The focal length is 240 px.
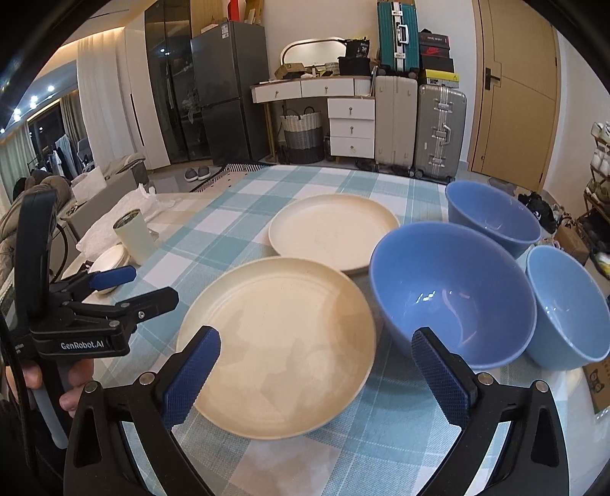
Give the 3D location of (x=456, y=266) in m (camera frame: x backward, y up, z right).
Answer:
(-0.251, -0.003, 0.173)

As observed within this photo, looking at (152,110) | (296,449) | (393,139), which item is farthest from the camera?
(152,110)

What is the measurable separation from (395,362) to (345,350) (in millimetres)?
57

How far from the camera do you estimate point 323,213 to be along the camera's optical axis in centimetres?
43.2

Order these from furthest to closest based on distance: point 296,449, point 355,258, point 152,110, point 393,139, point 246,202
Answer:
point 152,110 → point 393,139 → point 246,202 → point 355,258 → point 296,449

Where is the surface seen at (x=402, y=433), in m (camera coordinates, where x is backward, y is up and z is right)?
(-0.168, -0.160, 0.082)

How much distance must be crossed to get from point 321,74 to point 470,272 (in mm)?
1974

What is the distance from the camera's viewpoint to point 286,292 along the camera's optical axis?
0.946 feet

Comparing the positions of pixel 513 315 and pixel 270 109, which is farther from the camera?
pixel 270 109

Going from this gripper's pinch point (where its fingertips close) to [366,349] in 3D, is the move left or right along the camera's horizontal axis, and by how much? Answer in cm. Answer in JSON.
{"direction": "right", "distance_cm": 4.8}

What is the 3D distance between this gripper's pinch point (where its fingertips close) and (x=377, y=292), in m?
0.07

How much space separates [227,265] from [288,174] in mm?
366

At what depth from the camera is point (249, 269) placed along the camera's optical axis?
0.974 ft

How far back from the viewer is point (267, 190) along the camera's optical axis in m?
0.55

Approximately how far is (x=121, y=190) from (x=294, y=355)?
1336 mm

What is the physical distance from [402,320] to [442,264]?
0.289ft

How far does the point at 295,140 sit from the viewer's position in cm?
186.7

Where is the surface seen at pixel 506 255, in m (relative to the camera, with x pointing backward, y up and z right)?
(-0.203, 0.011, 0.219)

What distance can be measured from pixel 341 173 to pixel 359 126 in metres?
1.34

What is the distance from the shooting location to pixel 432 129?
4.517ft

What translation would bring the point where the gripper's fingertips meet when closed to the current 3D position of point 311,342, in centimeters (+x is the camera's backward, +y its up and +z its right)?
(-11.3, -4.8, -0.6)

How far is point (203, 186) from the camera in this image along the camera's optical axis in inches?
74.16

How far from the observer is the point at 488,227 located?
34.4cm

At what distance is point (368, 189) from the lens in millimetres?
516

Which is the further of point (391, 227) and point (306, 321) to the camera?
point (391, 227)

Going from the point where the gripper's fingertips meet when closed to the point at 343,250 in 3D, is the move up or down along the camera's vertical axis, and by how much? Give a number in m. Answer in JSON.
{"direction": "up", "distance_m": 0.058}

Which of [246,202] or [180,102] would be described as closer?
[246,202]
